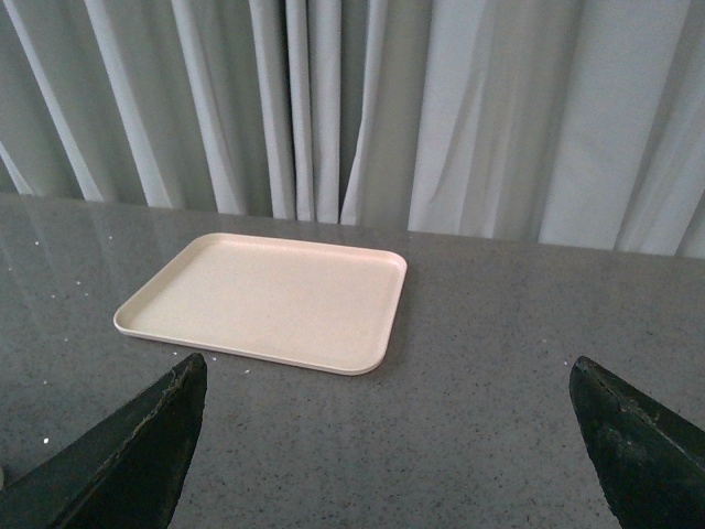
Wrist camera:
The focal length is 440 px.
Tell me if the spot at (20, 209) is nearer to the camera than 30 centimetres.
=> no
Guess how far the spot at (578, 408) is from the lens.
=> about 9.6 centimetres
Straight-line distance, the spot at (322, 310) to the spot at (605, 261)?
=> about 39.7 centimetres
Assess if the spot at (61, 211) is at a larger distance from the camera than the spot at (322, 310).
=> yes
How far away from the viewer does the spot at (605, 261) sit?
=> about 59.8 centimetres
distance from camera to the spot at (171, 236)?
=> about 67.1 centimetres
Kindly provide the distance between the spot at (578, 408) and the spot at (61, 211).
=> about 87.0 centimetres
